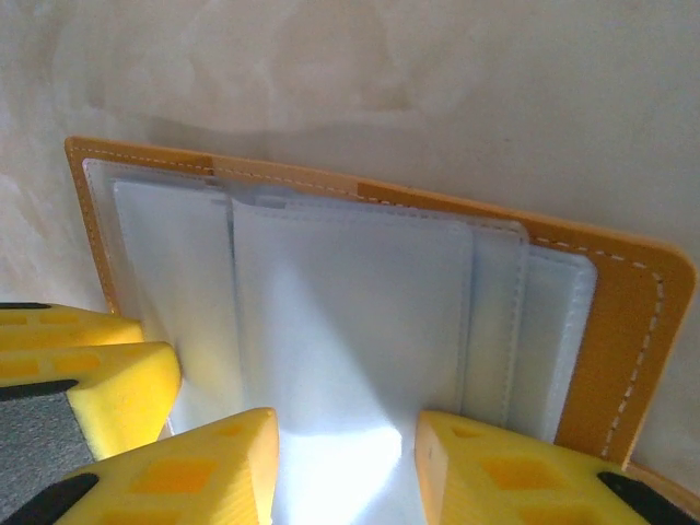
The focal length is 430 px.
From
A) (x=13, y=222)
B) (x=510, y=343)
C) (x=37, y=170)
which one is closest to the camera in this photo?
(x=510, y=343)

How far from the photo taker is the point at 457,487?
6.9 centimetres

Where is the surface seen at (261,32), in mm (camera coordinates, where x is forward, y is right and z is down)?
(97, -20, -53)

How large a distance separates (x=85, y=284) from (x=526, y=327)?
17.5 cm

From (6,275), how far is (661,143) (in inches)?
11.22

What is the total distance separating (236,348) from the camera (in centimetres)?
11.2

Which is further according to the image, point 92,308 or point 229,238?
point 92,308

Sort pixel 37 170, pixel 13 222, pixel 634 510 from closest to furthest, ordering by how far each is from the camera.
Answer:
pixel 634 510, pixel 37 170, pixel 13 222

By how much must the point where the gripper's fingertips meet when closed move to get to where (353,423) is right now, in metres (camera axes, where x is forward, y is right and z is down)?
(0.006, 0.000, 0.001)

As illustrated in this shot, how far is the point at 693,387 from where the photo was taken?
2.66 inches

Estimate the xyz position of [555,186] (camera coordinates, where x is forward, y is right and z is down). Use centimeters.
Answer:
(7.2, 3.4, -1.4)

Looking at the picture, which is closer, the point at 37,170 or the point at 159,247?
the point at 159,247

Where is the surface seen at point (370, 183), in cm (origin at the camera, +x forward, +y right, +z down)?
(8.8, 0.4, -1.7)

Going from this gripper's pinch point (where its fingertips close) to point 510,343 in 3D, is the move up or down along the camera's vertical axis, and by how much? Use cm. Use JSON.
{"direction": "up", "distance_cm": 2.2}

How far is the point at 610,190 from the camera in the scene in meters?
0.067

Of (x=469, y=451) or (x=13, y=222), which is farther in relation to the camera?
(x=13, y=222)

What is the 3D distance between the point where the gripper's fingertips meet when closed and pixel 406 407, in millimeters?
13

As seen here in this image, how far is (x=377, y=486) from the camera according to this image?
10.3cm

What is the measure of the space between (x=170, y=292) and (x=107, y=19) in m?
0.084

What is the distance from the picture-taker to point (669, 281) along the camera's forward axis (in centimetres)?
6.4

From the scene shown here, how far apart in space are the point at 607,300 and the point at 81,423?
109mm

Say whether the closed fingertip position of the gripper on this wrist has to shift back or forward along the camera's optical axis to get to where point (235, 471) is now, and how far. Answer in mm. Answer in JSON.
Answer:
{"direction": "back", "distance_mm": 29}

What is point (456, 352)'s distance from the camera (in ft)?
0.271

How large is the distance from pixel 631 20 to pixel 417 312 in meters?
0.056

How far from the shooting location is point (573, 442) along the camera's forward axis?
0.079 meters

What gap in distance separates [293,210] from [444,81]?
0.037m

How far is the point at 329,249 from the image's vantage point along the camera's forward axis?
3.37 inches
